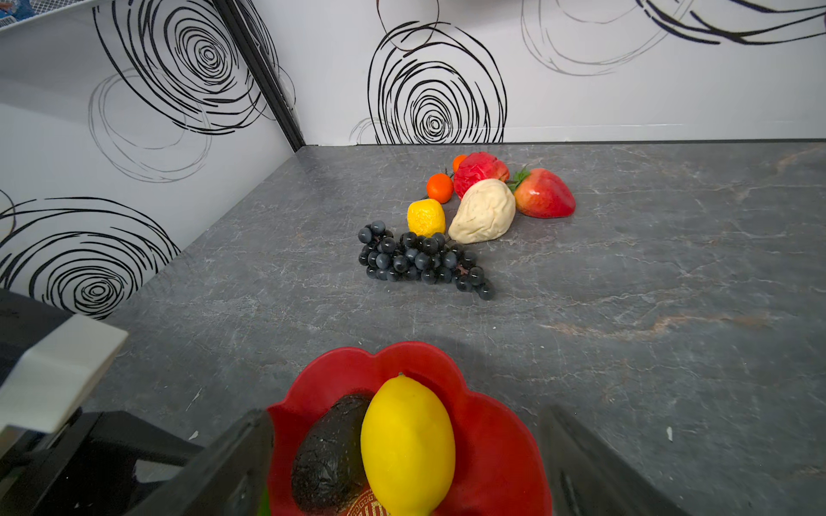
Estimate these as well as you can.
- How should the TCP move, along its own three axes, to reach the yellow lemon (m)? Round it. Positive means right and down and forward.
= 0.00, 0.10, 0.06
